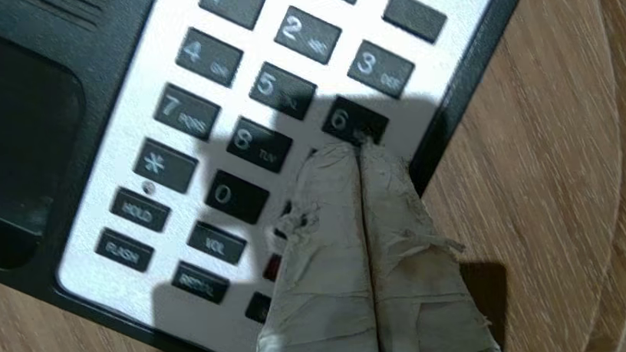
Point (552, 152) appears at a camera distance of 17.3 cm.
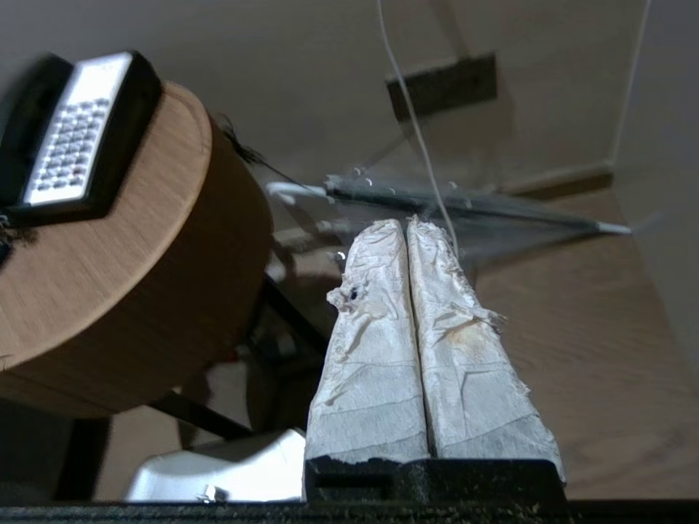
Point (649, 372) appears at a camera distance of 79.3 cm.
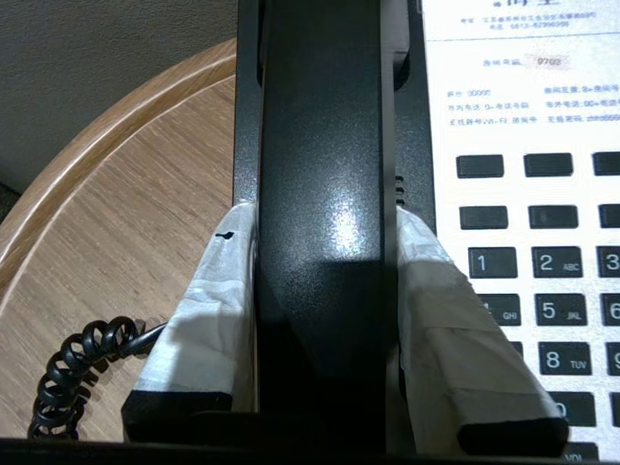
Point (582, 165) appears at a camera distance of 15.4 cm.
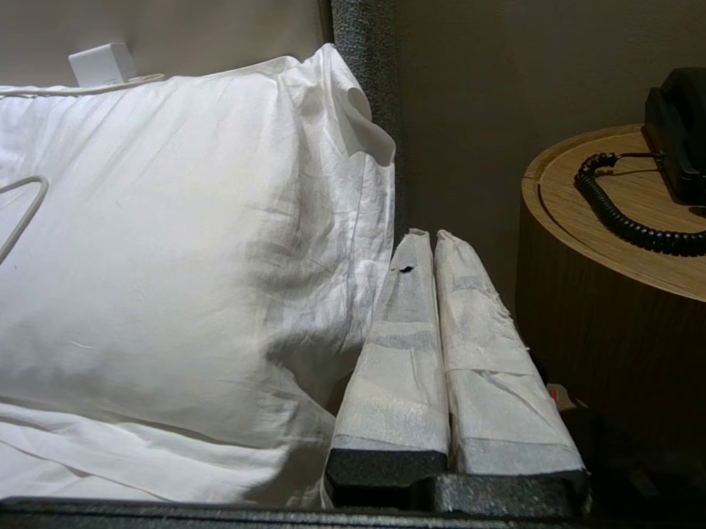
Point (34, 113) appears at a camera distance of 50.6 cm.
